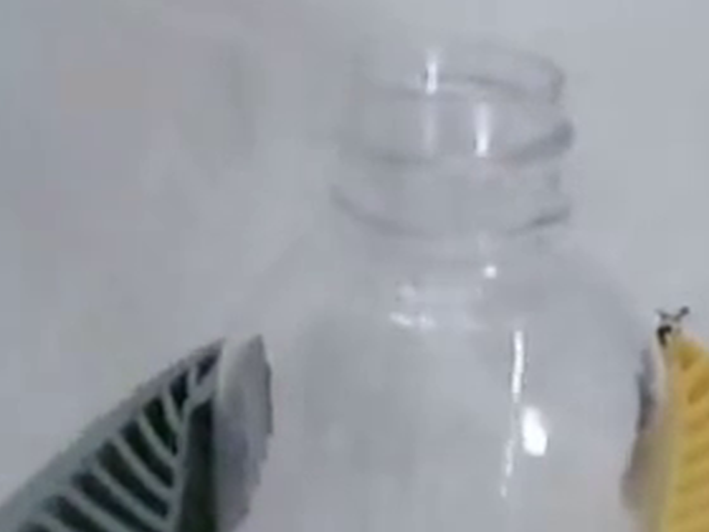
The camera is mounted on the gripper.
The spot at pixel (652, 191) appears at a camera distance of 0.167m.
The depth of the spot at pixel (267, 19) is 0.166m.
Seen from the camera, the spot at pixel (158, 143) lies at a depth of 0.168m.
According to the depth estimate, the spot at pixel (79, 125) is 0.168m from the camera.
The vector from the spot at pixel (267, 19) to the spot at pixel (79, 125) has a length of 0.032m.
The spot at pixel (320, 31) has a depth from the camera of 0.166m.
